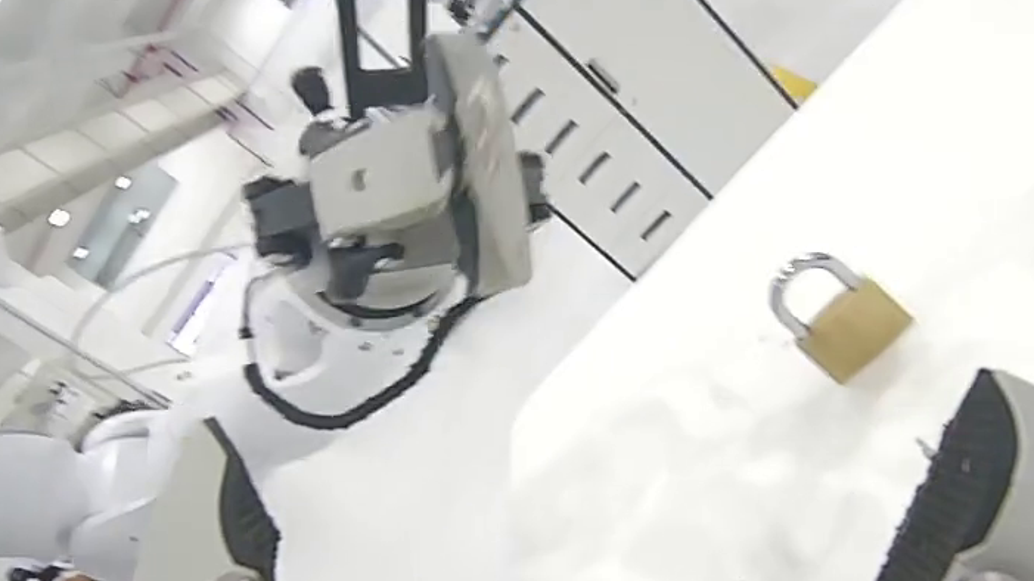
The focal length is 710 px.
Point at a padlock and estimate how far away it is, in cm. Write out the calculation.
Location: (863, 322)
Edge pixels: (799, 344), (865, 278)
Span in pixels = sqrt((865 - 799)**2 + (344 - 278)**2) = 93 px
Physical span ~ 4.0 cm
Depth = focal length * physical span / span in pixels = 710 * 4.0 / 93 = 30.5 cm
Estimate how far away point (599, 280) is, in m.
2.681
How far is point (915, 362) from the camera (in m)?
0.305
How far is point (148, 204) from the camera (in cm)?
551.3
